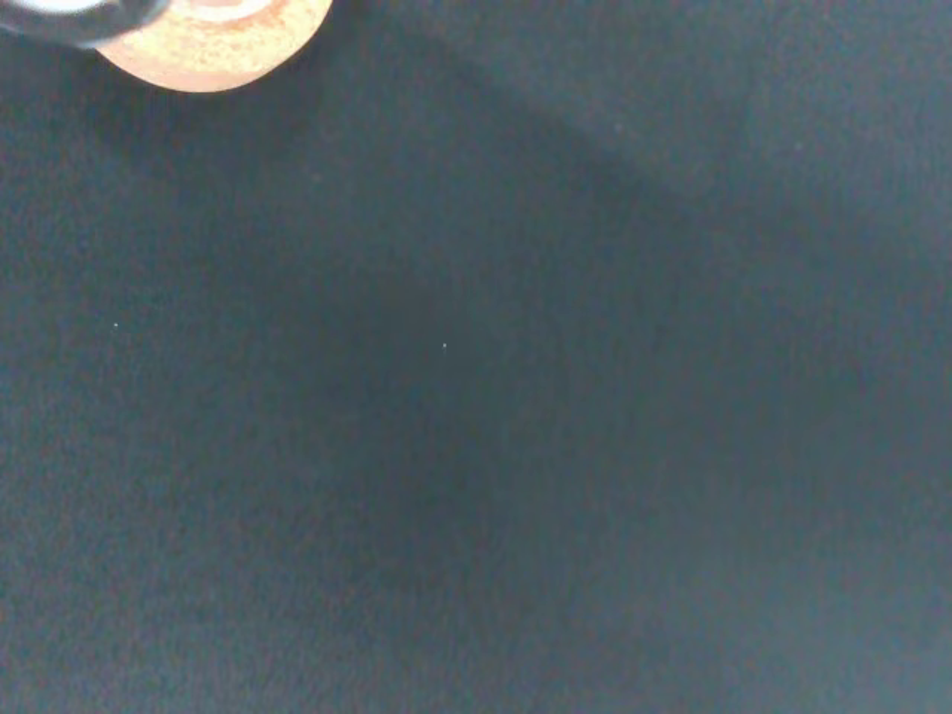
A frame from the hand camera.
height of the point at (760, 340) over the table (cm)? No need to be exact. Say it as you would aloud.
zero centimetres

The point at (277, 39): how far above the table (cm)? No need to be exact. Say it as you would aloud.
three centimetres

